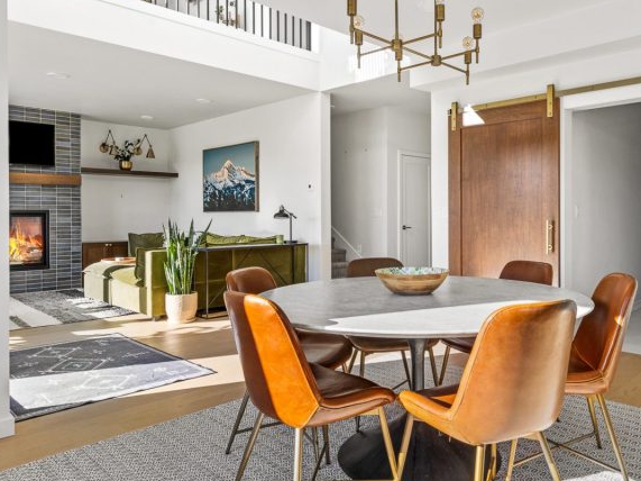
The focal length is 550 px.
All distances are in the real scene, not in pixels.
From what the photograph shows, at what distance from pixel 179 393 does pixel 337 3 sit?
2.86m

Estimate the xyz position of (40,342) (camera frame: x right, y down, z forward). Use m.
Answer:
(-2.30, 0.83, 4.89)

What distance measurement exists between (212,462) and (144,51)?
383 cm

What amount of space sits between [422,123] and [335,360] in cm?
597

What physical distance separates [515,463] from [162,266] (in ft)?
14.1

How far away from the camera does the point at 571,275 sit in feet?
14.5

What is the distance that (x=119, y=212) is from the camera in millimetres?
9333

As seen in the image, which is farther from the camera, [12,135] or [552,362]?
[12,135]

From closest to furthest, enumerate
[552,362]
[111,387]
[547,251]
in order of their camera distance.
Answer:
1. [552,362]
2. [111,387]
3. [547,251]

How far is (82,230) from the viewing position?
8.97m

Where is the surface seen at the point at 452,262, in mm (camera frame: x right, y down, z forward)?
(1259, 202, 5053)

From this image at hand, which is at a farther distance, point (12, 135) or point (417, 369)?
point (12, 135)

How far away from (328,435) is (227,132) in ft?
21.2

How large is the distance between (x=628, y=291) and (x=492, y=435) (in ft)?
3.10

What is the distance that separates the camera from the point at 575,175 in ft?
14.7

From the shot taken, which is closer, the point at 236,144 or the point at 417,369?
the point at 417,369

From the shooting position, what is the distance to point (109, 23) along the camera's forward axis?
15.7 ft

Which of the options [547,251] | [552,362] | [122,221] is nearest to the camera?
[552,362]

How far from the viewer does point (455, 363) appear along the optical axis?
3.94m

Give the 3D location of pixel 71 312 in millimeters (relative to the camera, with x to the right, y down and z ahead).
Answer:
(-2674, 771, 6324)

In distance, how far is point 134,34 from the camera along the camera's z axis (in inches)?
194

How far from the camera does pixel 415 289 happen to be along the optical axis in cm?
239

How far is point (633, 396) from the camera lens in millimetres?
3066
